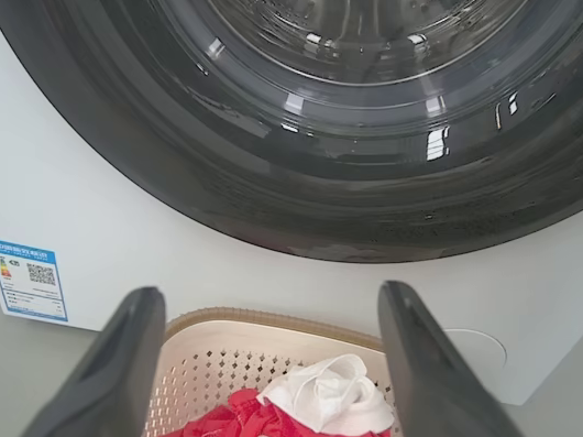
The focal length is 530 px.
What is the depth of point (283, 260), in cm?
49.0
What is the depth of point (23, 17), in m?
0.333
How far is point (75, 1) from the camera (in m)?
0.331
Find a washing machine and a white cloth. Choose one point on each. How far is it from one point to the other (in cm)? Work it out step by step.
Washing machine: at (345, 54), depth ≈ 40.2 cm
White cloth: at (326, 392), depth ≈ 39.8 cm
Difference in the image plane ≈ 25.5 cm
Depth difference = 40.2 − 39.8 = 0.4 cm
Straight-line distance = √(difference in the image plane² + depth difference²) = √(25.5² + 0.4²) = 25.5 cm
